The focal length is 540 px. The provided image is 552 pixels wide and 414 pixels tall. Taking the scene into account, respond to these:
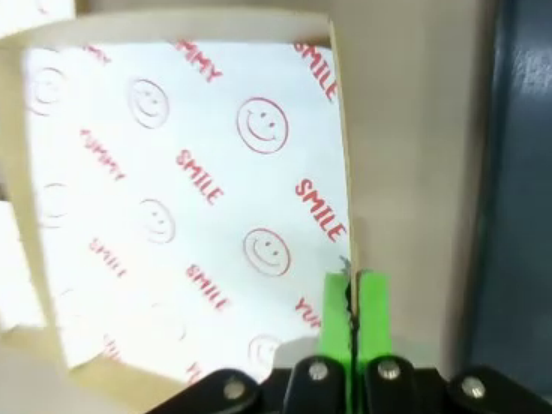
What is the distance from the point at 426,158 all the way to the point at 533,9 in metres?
0.120

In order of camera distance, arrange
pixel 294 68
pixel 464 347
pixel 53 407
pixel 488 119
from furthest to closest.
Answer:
pixel 53 407
pixel 464 347
pixel 488 119
pixel 294 68

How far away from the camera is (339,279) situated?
13.3 cm

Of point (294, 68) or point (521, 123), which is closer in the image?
point (294, 68)

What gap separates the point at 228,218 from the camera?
15.7cm

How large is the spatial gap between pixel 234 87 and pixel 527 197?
27.1cm

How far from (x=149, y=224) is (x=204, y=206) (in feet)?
0.069

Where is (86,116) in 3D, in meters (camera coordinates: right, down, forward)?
(-0.059, -0.027, 0.160)

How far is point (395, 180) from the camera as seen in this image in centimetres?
35.9

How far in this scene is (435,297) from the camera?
389 millimetres

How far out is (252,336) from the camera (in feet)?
0.563

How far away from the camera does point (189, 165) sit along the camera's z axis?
0.154 m

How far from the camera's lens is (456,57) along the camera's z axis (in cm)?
31.9

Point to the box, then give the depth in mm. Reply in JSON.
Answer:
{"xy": [186, 222], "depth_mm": 161}

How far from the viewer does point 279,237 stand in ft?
0.510

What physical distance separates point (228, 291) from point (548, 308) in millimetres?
305

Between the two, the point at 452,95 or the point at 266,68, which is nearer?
the point at 266,68

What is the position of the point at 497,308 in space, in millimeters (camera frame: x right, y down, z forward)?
(162, 78, 378)
